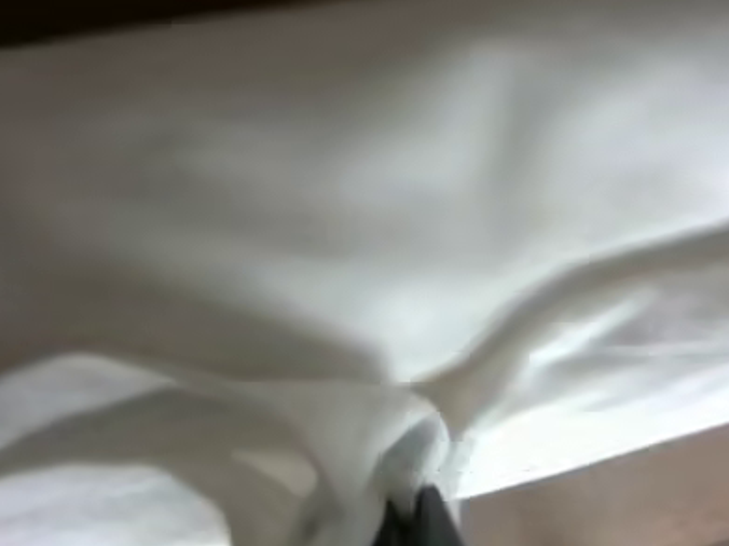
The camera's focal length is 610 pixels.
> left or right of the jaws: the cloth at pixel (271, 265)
left
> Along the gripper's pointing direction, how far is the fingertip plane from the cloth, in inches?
1.4 inches
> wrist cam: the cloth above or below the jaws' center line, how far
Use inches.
up 1.1 inches
